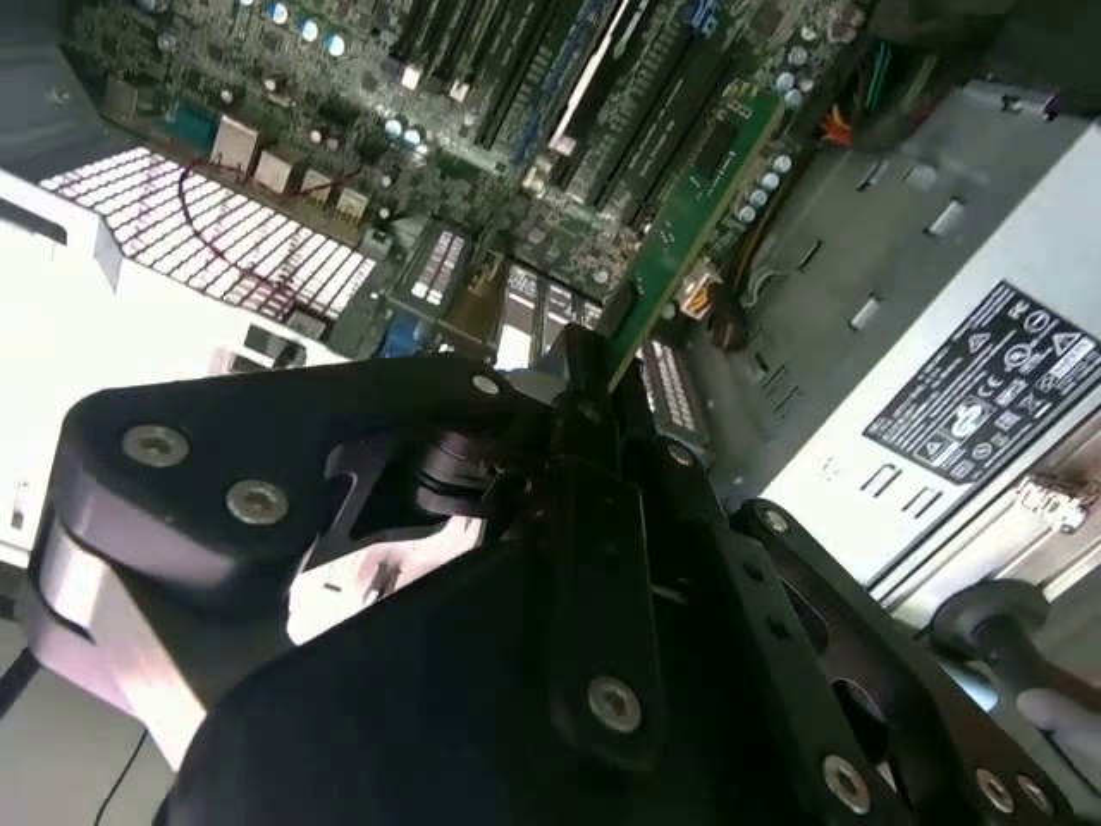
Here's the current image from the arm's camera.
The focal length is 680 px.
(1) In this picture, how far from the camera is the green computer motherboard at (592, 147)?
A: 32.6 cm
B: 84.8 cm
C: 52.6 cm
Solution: A: 32.6 cm
